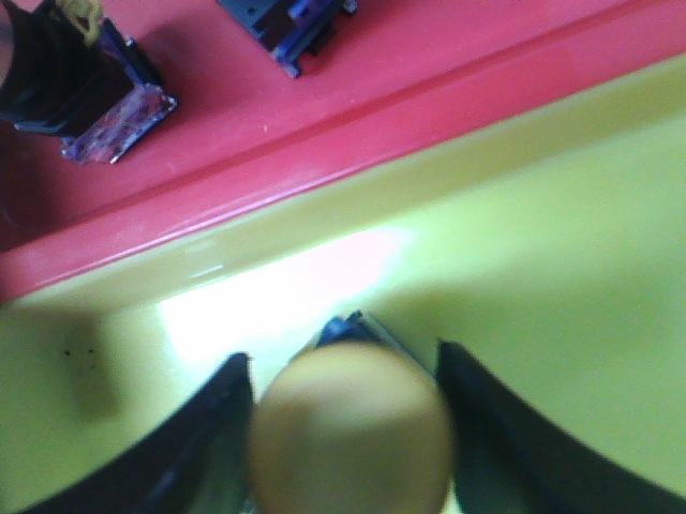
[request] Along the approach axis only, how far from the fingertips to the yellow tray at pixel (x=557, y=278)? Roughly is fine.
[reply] about 49 millimeters
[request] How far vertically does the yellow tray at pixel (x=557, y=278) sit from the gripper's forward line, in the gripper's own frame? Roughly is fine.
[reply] 5 millimeters up
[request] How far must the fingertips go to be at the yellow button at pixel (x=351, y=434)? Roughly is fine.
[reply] about 26 millimeters
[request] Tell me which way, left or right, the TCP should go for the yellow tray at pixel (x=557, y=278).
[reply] right
